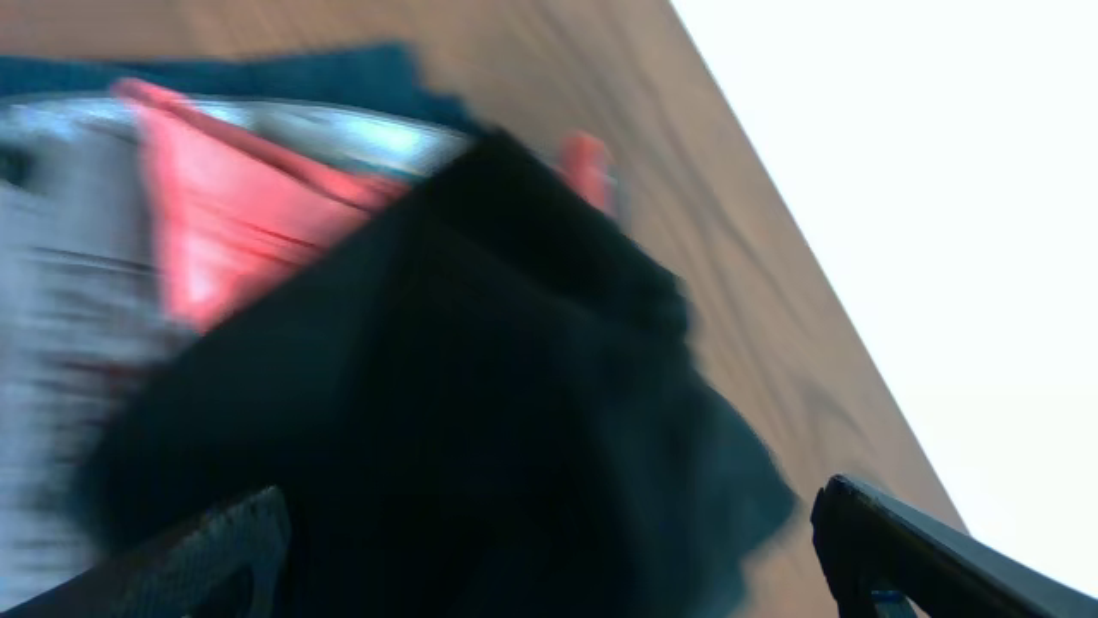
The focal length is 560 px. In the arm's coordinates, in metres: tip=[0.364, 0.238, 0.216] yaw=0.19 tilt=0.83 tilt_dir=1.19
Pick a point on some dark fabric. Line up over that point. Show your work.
Dark fabric: at (364, 76)
Where the gripper would land: (330, 453)
Offset right in the picture ~ 0.000 m
Offset up in the picture ~ 0.218 m
Picture right, in the arm's axes = (cos(yaw), sin(yaw)) = (cos(0.19), sin(0.19)) = (0.982, 0.189)
Picture up, in the arm's axes = (-sin(yaw), cos(yaw)) = (-0.189, 0.982)
Move = offset right * picture right + offset up * picture up = 0.000 * (0.982, 0.189) + 0.218 * (-0.189, 0.982) = (-0.041, 0.214) m
Target = tip + move = (0.364, 0.238) + (-0.041, 0.214) = (0.323, 0.452) m
Length of the move = sqrt((-0.041)**2 + 0.214**2) = 0.218 m
Lined up to begin with (within 0.02 m)? 0.218 >= 0.02, so no
